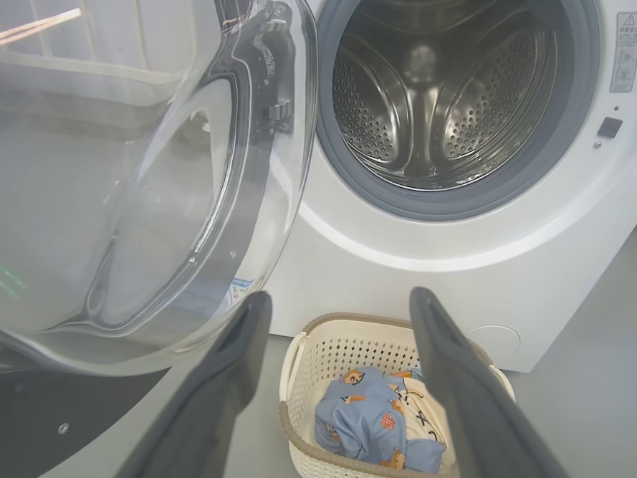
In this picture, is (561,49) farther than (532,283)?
No

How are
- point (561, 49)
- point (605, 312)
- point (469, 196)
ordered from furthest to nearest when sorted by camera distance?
point (605, 312), point (469, 196), point (561, 49)

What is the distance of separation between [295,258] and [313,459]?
257 mm

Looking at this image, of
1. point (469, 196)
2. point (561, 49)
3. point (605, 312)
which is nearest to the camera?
point (561, 49)

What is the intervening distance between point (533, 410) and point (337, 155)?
20.92 inches

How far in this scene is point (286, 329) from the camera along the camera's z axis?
62.5 centimetres

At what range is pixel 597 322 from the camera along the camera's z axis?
0.767 metres

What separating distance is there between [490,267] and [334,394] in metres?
0.286

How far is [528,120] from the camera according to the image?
0.423 meters

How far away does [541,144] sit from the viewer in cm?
41.1

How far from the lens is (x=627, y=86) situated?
0.355 metres

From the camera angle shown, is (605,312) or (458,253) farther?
(605,312)

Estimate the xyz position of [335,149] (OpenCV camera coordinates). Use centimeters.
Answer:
(2.1, -11.2, 44.6)

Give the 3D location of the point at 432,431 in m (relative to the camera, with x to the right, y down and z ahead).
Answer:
(0.144, 0.246, 0.443)

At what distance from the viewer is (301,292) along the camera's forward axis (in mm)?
569

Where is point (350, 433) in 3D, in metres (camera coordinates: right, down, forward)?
(0.040, 0.242, 0.440)

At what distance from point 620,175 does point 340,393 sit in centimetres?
45.4

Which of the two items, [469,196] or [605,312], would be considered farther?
[605,312]

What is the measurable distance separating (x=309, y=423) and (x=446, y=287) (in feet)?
0.897

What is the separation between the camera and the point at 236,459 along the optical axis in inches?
18.98

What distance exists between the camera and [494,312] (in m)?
0.538

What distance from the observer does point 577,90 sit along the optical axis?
0.366 meters

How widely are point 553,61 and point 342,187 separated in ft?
0.939
